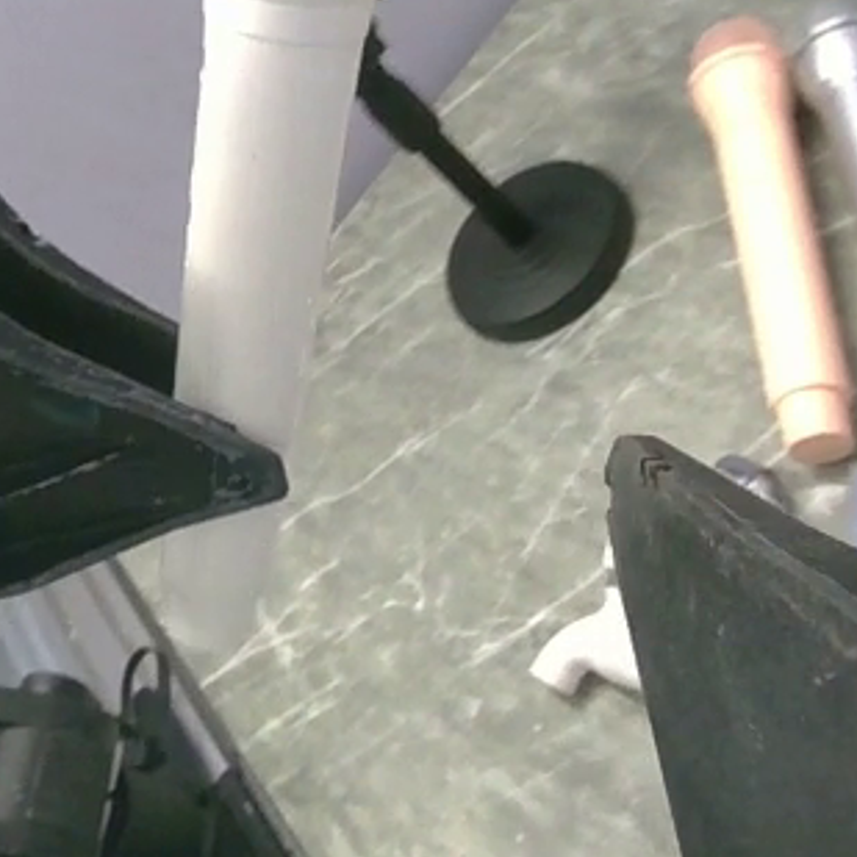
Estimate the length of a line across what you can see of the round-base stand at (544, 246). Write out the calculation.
True size ≈ 10.7 cm
Edges: (466, 325), (611, 180)
Size in the image = √((611 - 466)² + (325 - 180)²) = 205 px
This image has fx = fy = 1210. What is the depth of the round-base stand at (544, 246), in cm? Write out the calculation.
Distance from the camera = focal length × true size / size in the image = 1210 × 10.7 / 205 = 63.2 cm
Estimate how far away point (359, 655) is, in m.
0.588
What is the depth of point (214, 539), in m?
0.311
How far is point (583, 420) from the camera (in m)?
0.574
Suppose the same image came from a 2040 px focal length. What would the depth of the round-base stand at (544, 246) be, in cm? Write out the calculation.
Distance from the camera = focal length × true size / size in the image = 2040 × 10.7 / 205 = 106.5 cm
